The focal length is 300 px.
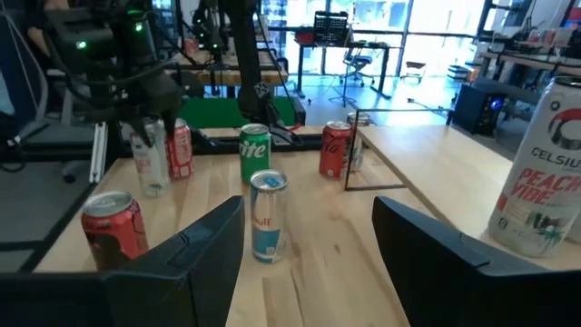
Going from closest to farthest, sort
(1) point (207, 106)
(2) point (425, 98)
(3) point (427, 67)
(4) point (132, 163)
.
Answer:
(4) point (132, 163) < (1) point (207, 106) < (2) point (425, 98) < (3) point (427, 67)

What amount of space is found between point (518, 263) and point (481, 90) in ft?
12.535

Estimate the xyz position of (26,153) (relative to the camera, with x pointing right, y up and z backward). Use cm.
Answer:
(-62.7, 2.1, -69.6)

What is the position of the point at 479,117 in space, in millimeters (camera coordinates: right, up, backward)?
(2101, 490, -3246)

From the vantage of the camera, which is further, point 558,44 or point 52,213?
point 558,44

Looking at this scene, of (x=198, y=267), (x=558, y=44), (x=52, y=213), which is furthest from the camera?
(x=558, y=44)

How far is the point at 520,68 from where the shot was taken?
3.324 m

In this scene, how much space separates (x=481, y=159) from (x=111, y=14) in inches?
22.64

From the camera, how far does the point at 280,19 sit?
13.808 feet

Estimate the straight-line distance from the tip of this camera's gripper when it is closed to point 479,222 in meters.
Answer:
0.291

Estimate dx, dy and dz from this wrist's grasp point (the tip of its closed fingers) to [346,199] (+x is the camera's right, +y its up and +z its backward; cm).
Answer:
(10.6, -5.9, -50.3)

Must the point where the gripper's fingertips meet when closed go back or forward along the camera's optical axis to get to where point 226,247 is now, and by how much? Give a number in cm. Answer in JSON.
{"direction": "back", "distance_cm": 2.8}

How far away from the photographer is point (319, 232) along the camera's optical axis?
0.515 meters

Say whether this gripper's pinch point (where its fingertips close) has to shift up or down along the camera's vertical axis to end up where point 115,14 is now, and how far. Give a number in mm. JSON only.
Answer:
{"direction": "up", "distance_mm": 215}

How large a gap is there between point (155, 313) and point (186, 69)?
1.881 m

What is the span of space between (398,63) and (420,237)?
5.118 meters

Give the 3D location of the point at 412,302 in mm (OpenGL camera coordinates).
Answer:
(34, -39, -82)

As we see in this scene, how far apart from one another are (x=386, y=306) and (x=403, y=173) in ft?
0.589

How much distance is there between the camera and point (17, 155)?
689mm

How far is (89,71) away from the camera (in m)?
0.386

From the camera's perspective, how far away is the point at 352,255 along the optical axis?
18.49 inches

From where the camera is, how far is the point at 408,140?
521 millimetres

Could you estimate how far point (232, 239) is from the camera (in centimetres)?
8.7

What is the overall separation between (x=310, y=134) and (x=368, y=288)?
0.524 metres

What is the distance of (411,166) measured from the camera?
0.432m

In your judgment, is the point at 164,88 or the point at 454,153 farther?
the point at 454,153
